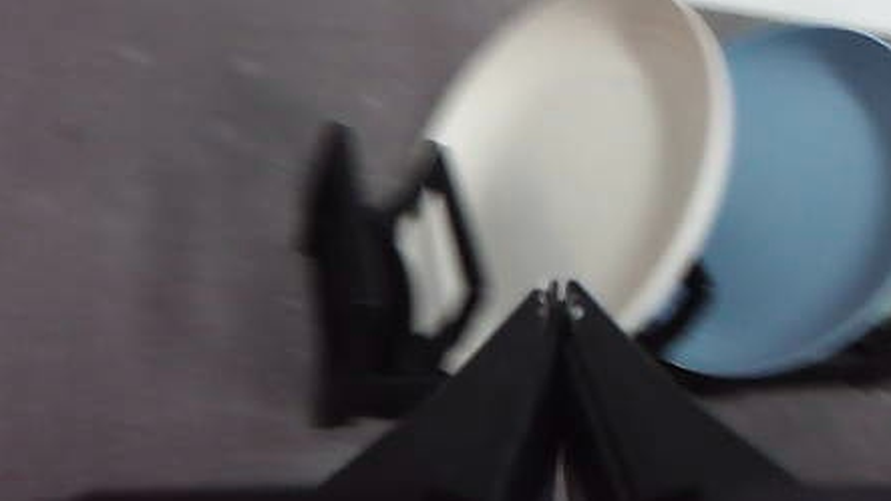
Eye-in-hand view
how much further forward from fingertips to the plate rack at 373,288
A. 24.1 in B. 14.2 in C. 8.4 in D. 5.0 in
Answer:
C. 8.4 in
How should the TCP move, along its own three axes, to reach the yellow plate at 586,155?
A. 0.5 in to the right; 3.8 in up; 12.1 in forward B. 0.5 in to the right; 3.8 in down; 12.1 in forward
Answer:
B. 0.5 in to the right; 3.8 in down; 12.1 in forward
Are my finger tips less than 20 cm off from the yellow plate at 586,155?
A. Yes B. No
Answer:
B. No
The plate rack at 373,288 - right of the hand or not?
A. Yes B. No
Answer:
B. No
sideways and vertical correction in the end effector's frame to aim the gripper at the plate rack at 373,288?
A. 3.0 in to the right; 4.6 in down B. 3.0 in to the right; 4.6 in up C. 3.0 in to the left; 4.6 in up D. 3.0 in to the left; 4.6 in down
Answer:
D. 3.0 in to the left; 4.6 in down
